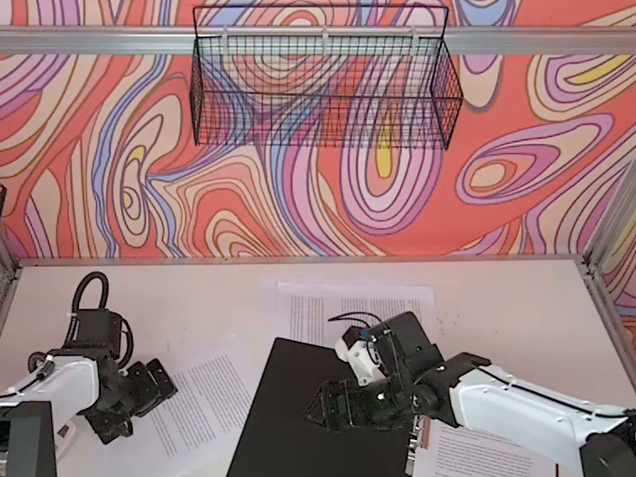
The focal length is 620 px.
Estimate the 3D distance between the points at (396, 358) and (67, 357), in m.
0.39
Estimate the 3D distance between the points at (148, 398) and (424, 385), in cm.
40.7
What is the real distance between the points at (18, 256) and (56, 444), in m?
0.82
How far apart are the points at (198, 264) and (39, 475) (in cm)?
80.8
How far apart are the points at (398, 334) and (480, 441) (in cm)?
33.5
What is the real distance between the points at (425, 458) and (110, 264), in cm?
73.2
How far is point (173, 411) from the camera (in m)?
1.01
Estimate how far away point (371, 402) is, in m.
0.81
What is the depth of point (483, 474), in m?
0.95
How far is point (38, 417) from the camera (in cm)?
52.1
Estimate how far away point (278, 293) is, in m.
1.18
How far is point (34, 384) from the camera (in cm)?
60.6
